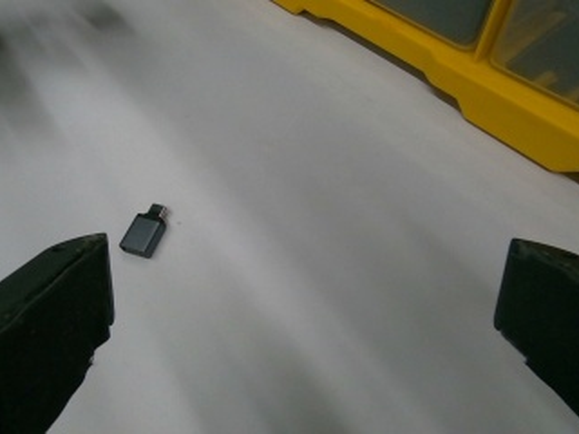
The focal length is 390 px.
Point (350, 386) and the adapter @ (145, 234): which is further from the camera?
adapter @ (145, 234)
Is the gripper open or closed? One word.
Open
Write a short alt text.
A robot gripper hovers over a pale surface with a small dark adapter and the edge of a yellow case.
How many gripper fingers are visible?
Two gripper fingers are visible.
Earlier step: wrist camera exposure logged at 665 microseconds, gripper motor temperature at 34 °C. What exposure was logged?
The logged wrist camera exposure was 665 microseconds.
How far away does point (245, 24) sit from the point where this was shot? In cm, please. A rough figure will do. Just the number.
28
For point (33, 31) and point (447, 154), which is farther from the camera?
point (33, 31)
